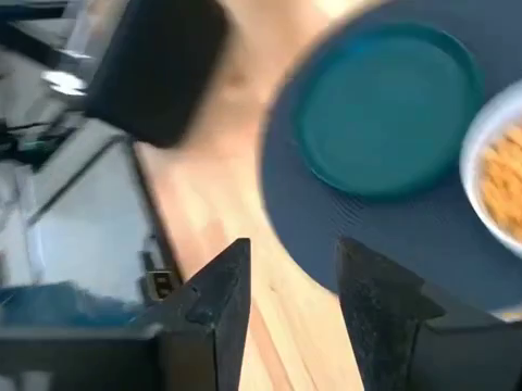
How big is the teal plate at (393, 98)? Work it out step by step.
True size ≈ 19.6 cm
Opposite edges: (349, 193), (423, 26)
Size in the image = √((423 − 349)² + (193 − 26)²) = 183 px
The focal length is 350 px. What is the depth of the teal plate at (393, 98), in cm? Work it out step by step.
Depth = focal length × true size / size in the image = 350 × 19.6 / 183 = 37.5 cm
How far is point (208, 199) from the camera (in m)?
0.526
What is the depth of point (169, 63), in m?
0.490
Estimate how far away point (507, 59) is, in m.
0.351
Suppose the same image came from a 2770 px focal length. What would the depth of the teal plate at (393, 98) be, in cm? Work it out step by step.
Depth = focal length × true size / size in the image = 2770 × 19.6 / 183 = 296.7 cm
